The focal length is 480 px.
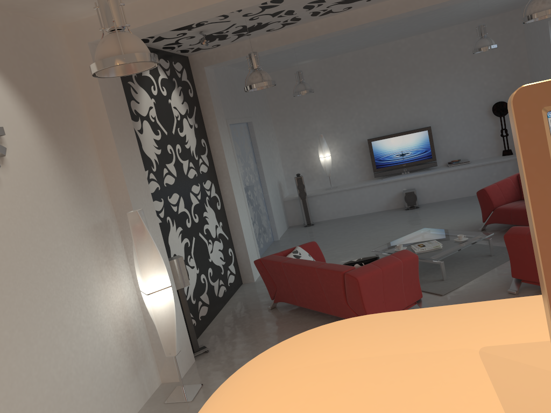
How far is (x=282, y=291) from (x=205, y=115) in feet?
9.60

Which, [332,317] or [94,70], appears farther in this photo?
[332,317]

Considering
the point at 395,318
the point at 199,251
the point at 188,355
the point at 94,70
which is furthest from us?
the point at 199,251

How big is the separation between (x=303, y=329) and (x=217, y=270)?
177cm

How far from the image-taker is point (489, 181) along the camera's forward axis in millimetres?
9802

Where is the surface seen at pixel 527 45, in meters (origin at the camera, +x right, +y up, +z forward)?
(5.06, 3.24, 9.58)

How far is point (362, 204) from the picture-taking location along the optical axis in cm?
1048

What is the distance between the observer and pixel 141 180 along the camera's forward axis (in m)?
4.68

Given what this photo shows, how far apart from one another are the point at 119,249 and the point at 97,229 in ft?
1.13

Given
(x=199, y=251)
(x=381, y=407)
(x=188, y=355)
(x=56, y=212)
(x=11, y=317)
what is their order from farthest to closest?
(x=199, y=251), (x=188, y=355), (x=56, y=212), (x=11, y=317), (x=381, y=407)

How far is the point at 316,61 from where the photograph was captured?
1068 centimetres

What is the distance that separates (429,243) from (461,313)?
552 centimetres

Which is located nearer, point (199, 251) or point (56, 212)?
point (56, 212)

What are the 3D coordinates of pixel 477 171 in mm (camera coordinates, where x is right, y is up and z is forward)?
(4158, 725, 9819)

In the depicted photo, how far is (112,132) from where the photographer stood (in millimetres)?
4350

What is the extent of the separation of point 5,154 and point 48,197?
51 centimetres

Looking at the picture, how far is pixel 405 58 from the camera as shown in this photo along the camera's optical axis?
33.6 feet

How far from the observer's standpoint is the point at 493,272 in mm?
5693

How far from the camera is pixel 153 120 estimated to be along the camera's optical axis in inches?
219

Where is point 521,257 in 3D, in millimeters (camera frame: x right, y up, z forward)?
(2531, -529, 4917)

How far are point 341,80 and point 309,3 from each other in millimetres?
5373

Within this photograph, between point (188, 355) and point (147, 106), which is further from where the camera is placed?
point (147, 106)

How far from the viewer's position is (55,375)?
3.46 meters
